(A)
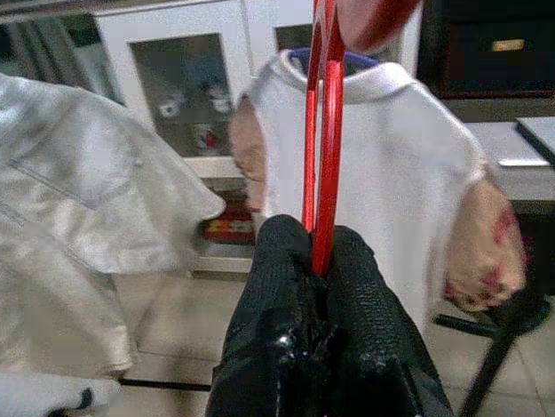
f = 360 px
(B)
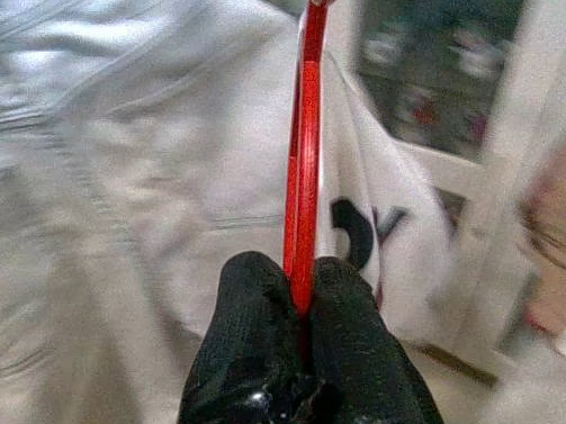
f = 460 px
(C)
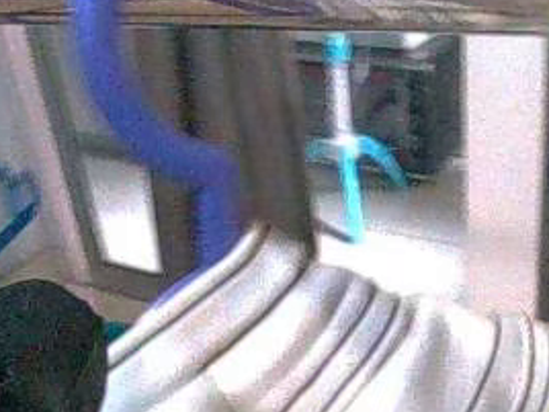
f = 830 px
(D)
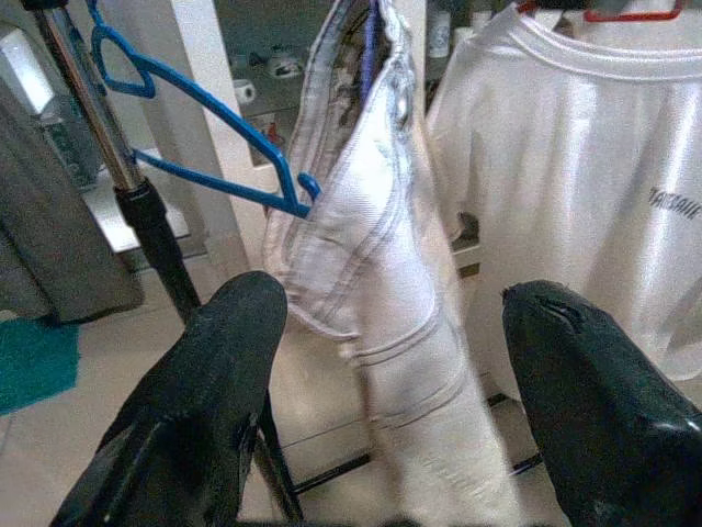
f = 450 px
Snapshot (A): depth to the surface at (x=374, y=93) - 37.6 cm
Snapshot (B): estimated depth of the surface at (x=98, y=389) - 42.7 cm
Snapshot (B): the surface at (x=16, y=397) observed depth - 36.3 cm
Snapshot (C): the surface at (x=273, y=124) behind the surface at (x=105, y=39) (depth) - 96.1 cm
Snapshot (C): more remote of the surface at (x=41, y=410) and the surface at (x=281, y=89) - the surface at (x=281, y=89)
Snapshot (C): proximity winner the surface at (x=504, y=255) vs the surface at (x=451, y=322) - the surface at (x=451, y=322)
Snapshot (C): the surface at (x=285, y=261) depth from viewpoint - 15.7 cm
